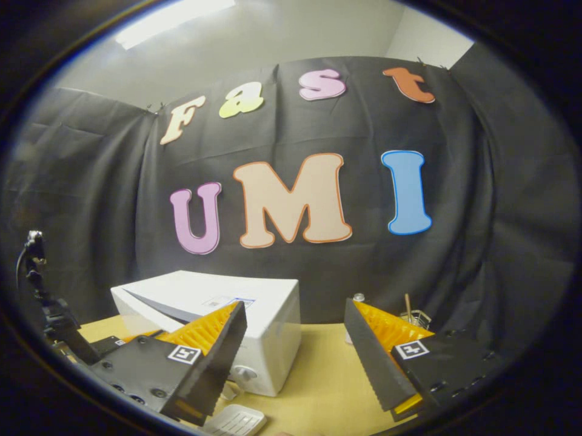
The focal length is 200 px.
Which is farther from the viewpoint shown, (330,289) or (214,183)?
(214,183)

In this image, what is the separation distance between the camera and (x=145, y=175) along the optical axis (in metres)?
0.842

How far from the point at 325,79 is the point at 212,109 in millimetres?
543

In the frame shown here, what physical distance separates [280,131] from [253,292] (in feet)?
1.928

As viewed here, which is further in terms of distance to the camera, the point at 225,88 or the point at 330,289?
the point at 225,88

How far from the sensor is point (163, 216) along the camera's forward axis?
0.767 meters

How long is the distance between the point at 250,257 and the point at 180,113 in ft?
3.234

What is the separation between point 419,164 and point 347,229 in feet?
1.131

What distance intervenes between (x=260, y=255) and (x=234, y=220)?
0.541 feet

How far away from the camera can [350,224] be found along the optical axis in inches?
21.90

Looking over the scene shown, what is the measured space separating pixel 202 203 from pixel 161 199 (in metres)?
0.288

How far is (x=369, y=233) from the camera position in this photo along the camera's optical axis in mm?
541

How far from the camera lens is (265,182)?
0.627 meters

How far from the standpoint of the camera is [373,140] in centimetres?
54.2

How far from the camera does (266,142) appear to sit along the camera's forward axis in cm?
63.7

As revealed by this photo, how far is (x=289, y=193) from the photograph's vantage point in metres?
0.605

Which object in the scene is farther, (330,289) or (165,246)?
(165,246)

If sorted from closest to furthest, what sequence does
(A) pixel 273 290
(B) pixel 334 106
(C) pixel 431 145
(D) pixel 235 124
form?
1. (A) pixel 273 290
2. (C) pixel 431 145
3. (B) pixel 334 106
4. (D) pixel 235 124

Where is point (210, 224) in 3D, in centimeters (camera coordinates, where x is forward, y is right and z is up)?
(68.4, -30.2, -2.9)

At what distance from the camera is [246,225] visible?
0.640m

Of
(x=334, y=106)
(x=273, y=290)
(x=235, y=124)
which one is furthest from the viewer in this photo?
(x=235, y=124)

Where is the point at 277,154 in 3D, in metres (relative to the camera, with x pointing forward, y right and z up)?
(0.625, -0.044, 0.244)

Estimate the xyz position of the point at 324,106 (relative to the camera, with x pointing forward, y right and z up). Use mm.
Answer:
(595, 119, 465)
